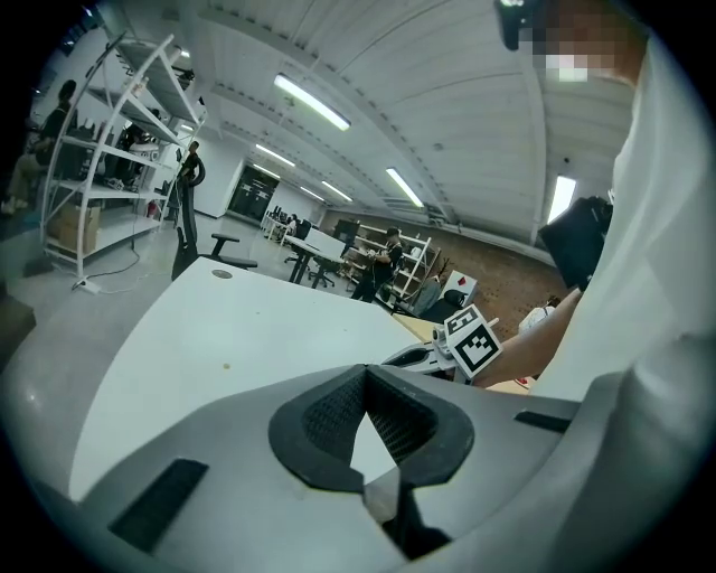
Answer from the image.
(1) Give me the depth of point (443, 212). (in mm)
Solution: I'd say 3432 mm.
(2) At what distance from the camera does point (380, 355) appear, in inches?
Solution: Around 16.6 in.
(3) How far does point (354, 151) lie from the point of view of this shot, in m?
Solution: Somewhere near 3.040 m.
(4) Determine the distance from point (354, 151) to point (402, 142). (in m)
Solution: My estimate is 1.338 m.
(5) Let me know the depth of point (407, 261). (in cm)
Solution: Roughly 419.9 cm from the viewpoint.
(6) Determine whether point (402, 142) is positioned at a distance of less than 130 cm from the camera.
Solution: no
